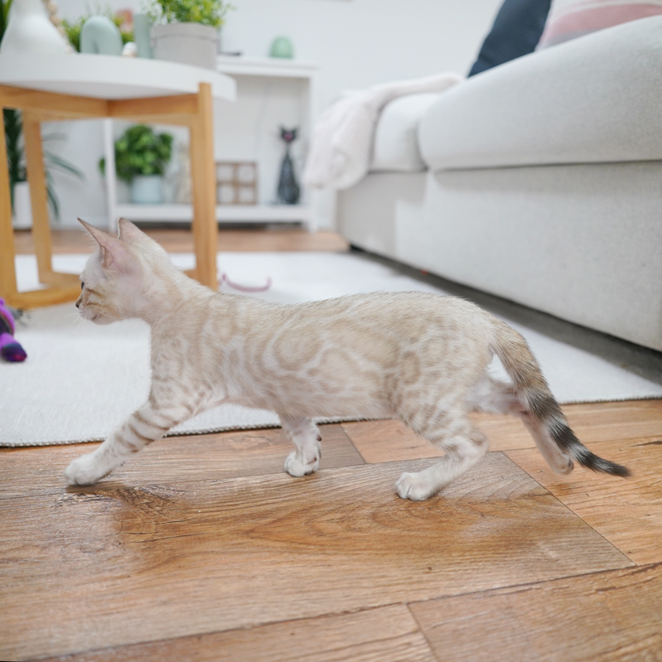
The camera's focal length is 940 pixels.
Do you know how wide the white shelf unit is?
The width of the white shelf unit is 84 centimeters.

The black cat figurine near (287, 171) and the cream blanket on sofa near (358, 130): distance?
In the real scene, the black cat figurine near (287, 171) and the cream blanket on sofa near (358, 130) are separated by 131 centimeters, point to point.

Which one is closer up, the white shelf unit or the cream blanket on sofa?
Comparing the white shelf unit with the cream blanket on sofa, the nearer to the camera is the cream blanket on sofa.

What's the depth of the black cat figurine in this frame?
The distance between the camera and the black cat figurine comes out to 415 centimeters.

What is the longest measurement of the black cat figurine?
Along its longest axis, the black cat figurine measures 34 centimeters.

